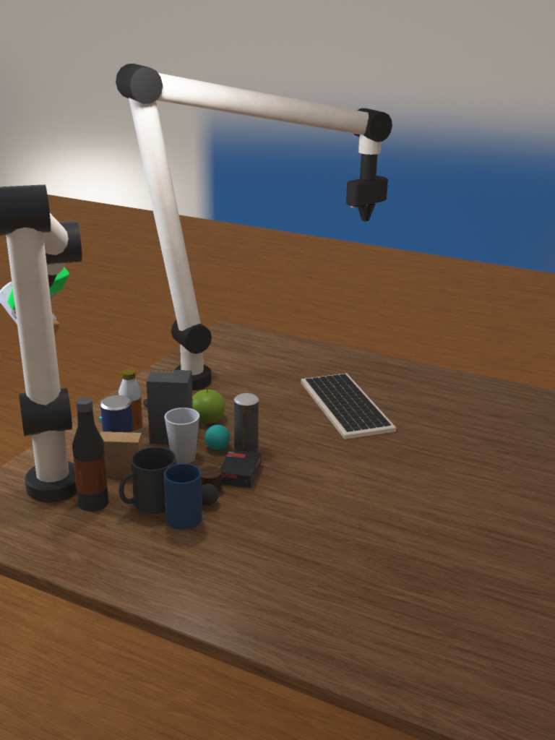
(1) Figure out whether the spot at pixel x=101, y=368 or the box at x=166, y=399 is nearer the camera. Tell me briefly.
Solution: That's the box at x=166, y=399.
(2) In this picture, how far from the camera is the spot at pixel x=57, y=475 (m)? Tell me briefly.
Solution: 1.65 m or so.
(3) Depth ordering question: the mug at x=183, y=496 in front of the spot at pixel x=214, y=366 relative to the camera? Answer yes or no.
Solution: Yes
(4) Depth to the cup at x=183, y=433, please. In m, please. Tell me briefly.
Solution: Around 1.74 m.
(5) The spot at pixel x=190, y=236 nearer to the lens than the spot at pixel x=535, y=488? Answer yes or no.
Solution: No
(6) Can you tell how far the spot at pixel x=118, y=439 is from the camera (m)? Tell me briefly.
Solution: I'd estimate 1.70 m.
